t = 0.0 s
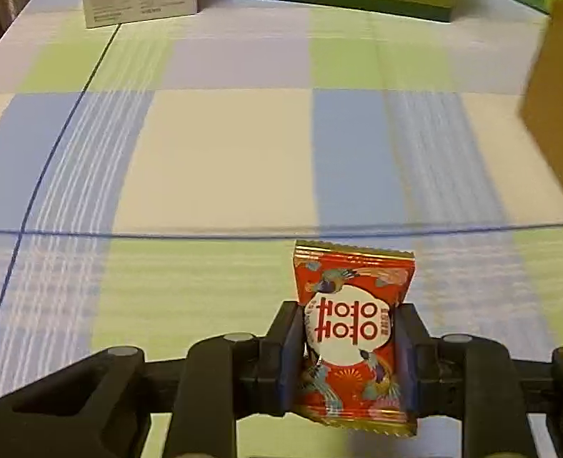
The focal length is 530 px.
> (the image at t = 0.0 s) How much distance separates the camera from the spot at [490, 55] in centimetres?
54.0 centimeters.
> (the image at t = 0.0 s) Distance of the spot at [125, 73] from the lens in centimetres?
49.0 centimeters.
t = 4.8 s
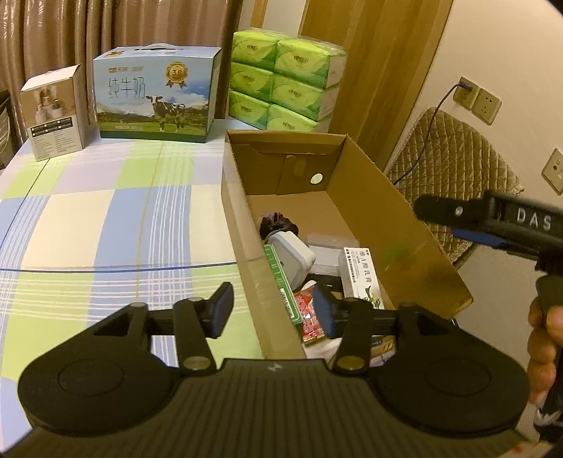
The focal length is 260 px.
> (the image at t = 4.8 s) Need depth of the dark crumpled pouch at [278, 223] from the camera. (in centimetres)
38.4 centimeters.
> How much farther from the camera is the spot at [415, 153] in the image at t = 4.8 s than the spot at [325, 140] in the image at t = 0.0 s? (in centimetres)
32.2 centimeters.
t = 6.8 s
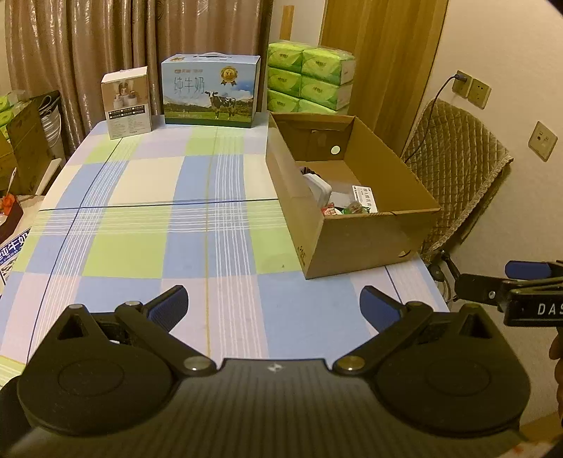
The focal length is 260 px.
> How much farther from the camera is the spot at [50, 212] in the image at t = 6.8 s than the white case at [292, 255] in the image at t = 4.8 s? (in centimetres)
10.5 centimeters.
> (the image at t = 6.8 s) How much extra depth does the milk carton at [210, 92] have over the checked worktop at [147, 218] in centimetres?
20.4 centimeters.
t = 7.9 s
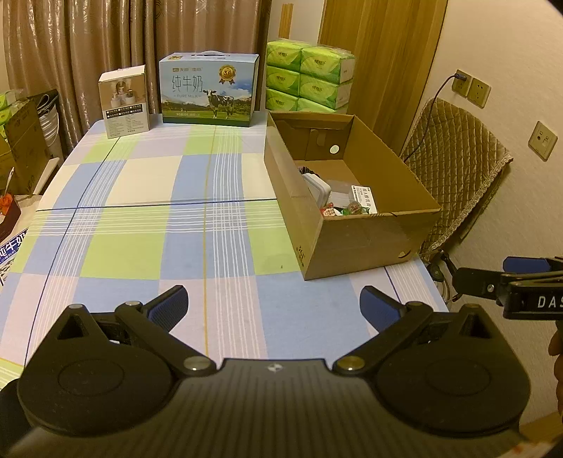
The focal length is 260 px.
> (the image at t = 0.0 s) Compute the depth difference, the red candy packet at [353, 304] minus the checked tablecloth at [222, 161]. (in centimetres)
-27.2 centimeters.
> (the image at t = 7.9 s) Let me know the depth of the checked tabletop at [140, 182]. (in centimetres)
51.3 centimeters.
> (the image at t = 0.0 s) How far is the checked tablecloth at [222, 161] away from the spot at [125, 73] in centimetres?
16.2 centimeters.
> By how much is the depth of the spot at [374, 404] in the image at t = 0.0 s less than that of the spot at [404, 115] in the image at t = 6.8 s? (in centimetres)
81.9 centimeters.
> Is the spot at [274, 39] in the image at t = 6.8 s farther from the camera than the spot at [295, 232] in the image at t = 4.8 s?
Yes.
